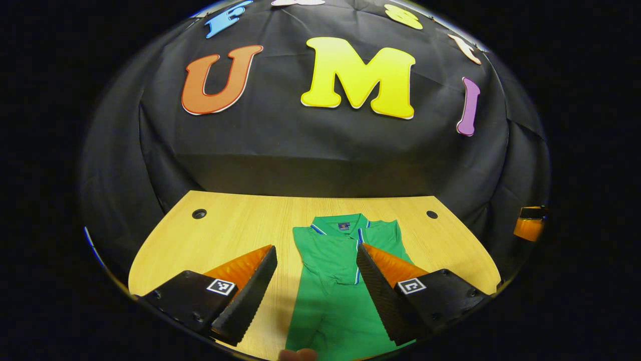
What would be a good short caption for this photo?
Gripper poised over a green polo shirt
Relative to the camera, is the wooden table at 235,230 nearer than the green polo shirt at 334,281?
No.
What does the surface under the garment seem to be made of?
Light wood or wood-look laminate
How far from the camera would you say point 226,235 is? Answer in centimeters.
Around 34.3 centimetres.
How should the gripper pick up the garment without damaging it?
Pinch a bit of the fabric gently and lift slowly so that it doesn't snag or stretch.
